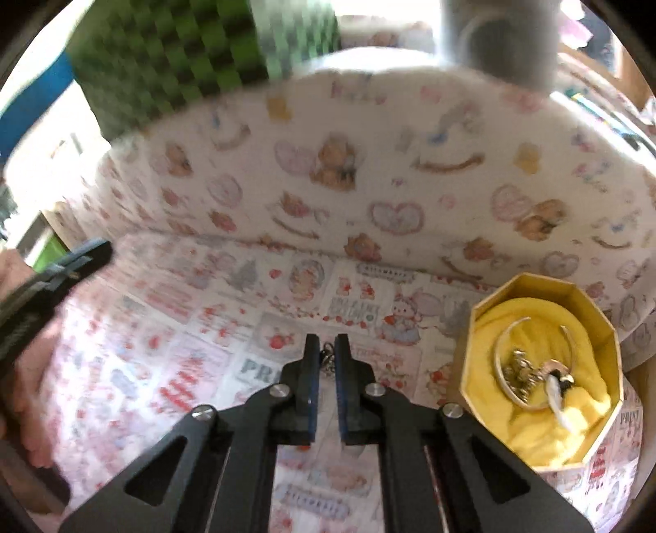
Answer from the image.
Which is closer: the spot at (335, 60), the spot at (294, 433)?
the spot at (294, 433)
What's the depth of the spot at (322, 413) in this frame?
13.2 centimetres
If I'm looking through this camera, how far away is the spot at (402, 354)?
15.0 centimetres
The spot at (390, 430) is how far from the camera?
5.6 centimetres
